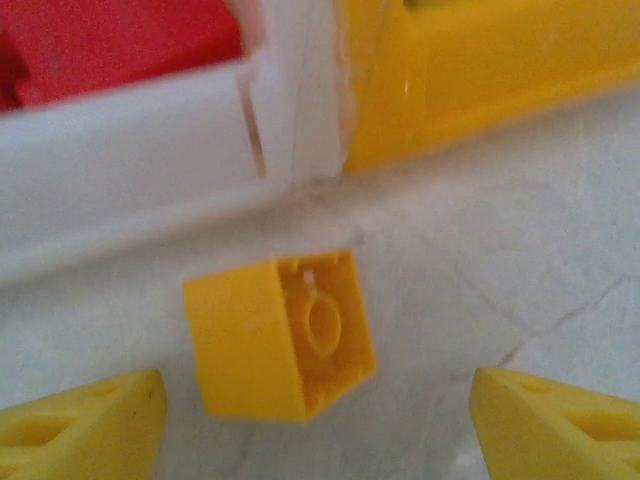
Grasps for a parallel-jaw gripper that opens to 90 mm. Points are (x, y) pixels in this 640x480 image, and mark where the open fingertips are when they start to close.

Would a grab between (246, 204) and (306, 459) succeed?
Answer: Yes

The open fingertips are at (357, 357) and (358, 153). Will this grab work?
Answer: No

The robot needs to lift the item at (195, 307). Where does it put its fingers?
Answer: [[260, 220], [303, 438]]

